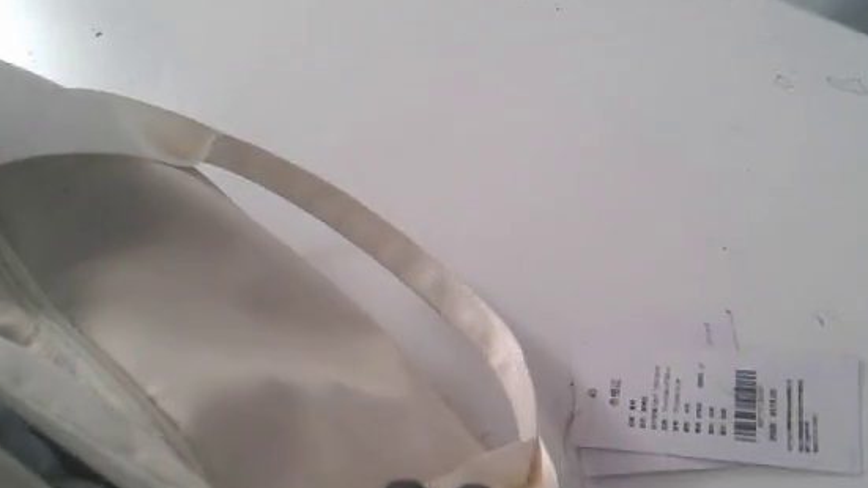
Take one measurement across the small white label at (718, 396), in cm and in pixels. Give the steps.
Physical span ≈ 4.4 cm
Endpoints: (716, 459), (720, 353)
Span in the image = √((720 - 716)² + (459 - 353)²) = 106 px
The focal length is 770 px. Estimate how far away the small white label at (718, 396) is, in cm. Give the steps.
Depth = focal length · physical span / span in the image = 770 · 4.4 / 106 = 32.0 cm
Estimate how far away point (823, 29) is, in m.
0.371
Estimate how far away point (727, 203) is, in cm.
34.8
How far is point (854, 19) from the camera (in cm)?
37.7
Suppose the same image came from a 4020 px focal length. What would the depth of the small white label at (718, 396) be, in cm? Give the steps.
Depth = focal length · physical span / span in the image = 4020 · 4.4 / 106 = 166.9 cm
